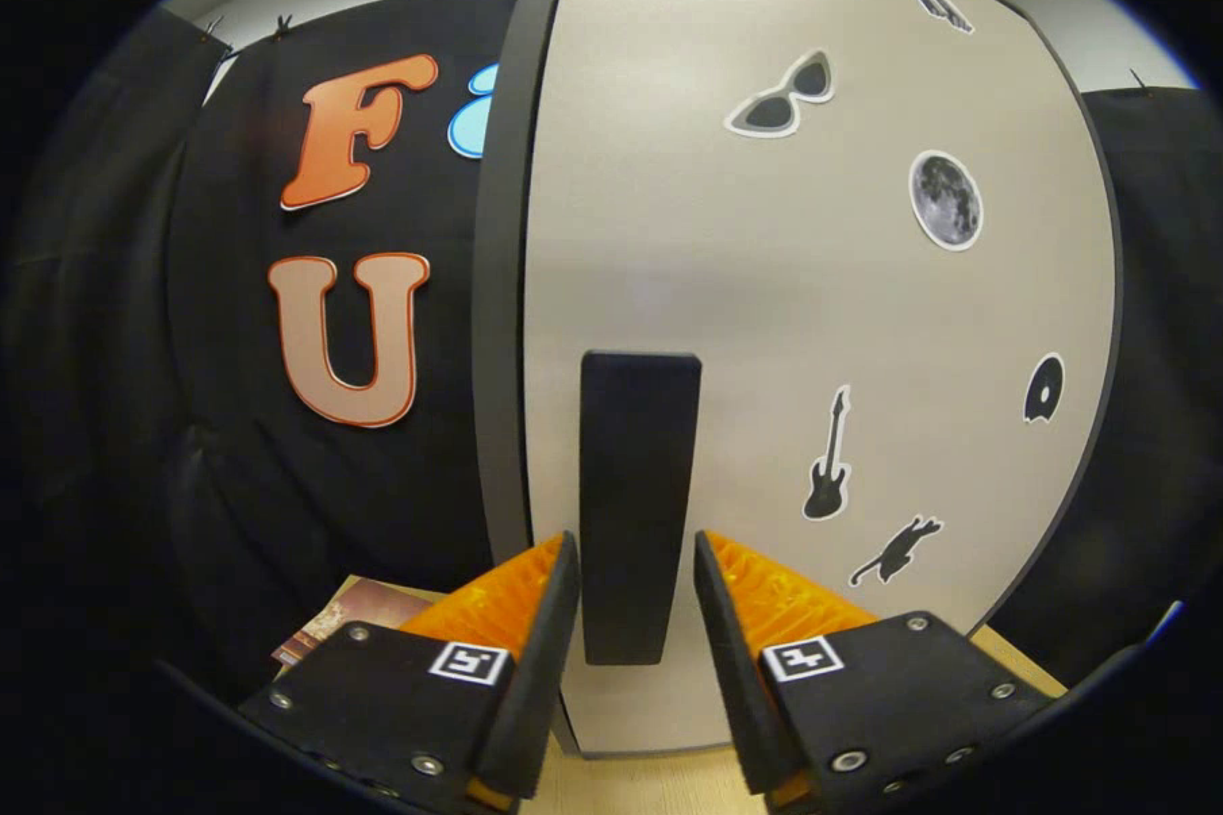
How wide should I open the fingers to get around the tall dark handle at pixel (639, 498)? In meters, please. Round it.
0.03 m
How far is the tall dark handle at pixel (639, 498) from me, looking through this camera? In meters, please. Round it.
0.12 m
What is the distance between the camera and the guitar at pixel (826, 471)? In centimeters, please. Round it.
15 cm
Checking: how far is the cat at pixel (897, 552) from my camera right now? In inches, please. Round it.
6 in
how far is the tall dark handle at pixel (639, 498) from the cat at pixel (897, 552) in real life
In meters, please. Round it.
0.14 m
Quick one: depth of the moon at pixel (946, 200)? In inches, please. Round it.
5 in
